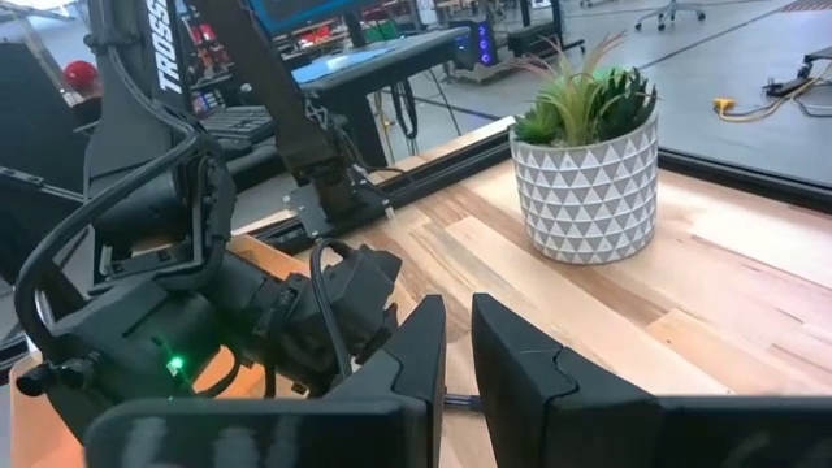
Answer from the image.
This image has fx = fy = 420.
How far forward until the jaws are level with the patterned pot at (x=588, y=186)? Close to 264 mm.
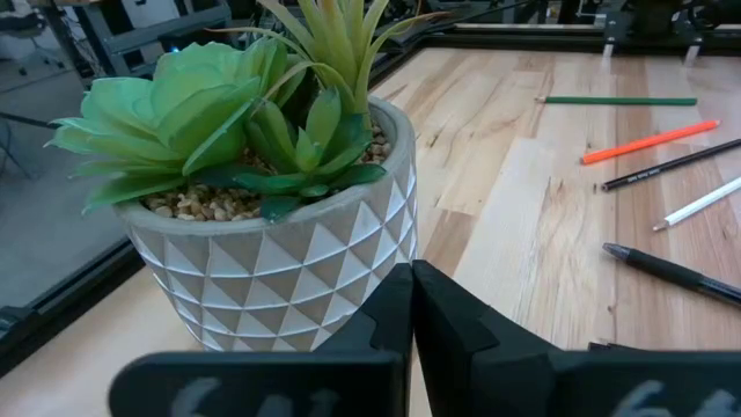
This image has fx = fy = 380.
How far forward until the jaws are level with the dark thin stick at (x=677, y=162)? Close to 234 mm.
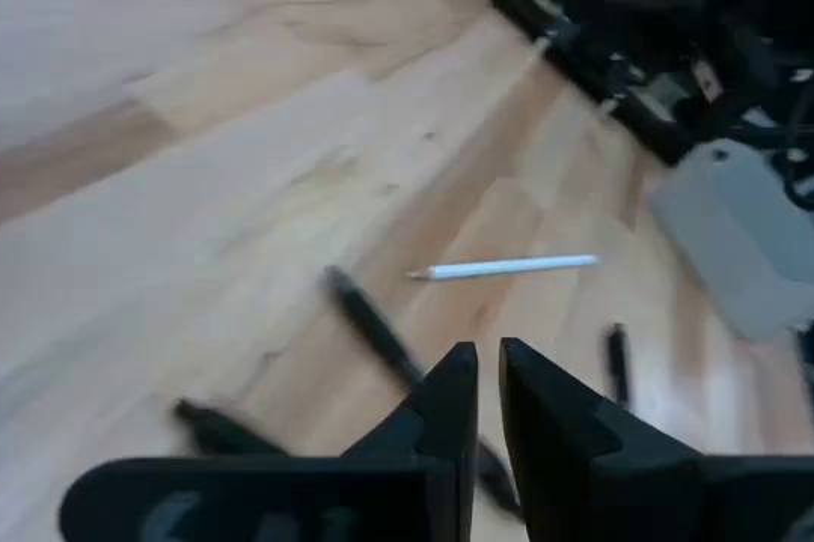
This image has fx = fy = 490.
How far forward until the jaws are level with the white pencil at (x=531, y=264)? Close to 210 mm.
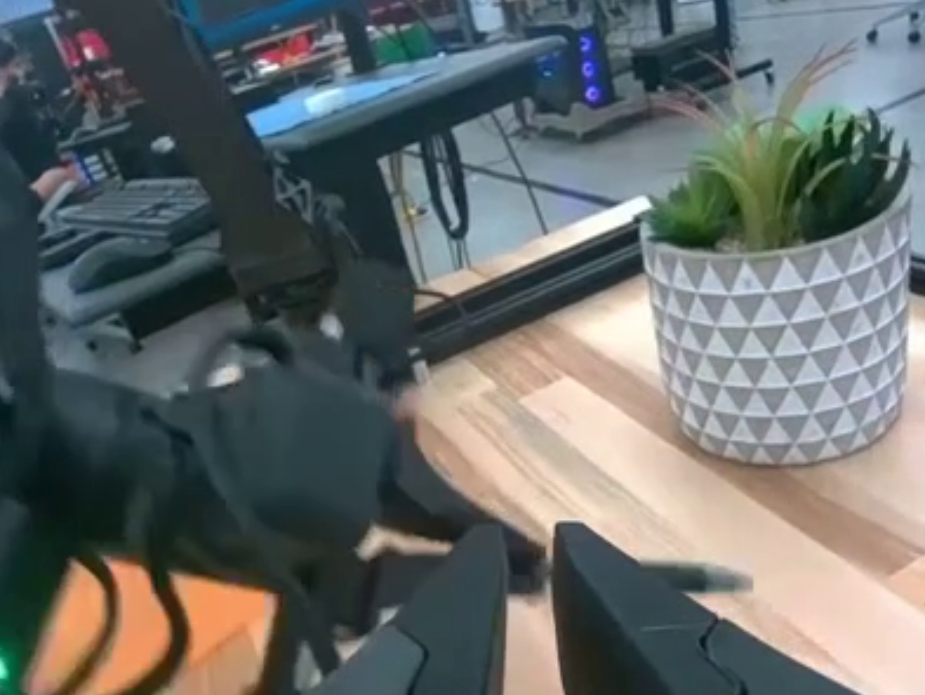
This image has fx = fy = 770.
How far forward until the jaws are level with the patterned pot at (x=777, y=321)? Close to 265 mm.
